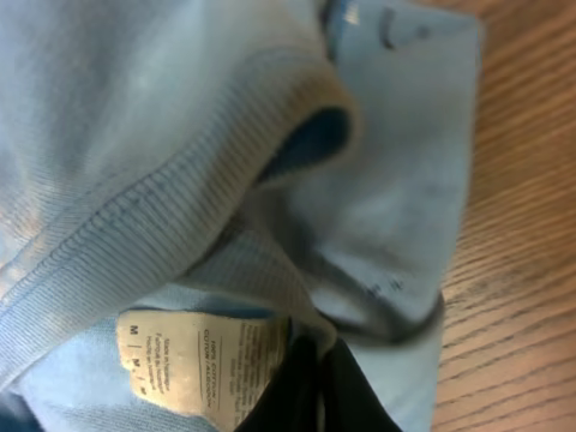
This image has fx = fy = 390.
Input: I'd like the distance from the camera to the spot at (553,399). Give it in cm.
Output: 15.5 centimeters
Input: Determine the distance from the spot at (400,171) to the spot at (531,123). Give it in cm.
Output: 4.6 centimeters
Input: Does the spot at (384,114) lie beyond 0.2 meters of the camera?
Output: no
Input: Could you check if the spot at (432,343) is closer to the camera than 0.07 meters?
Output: no
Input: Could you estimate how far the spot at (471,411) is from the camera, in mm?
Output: 165 millimeters
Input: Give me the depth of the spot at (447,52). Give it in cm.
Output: 11.4 centimeters
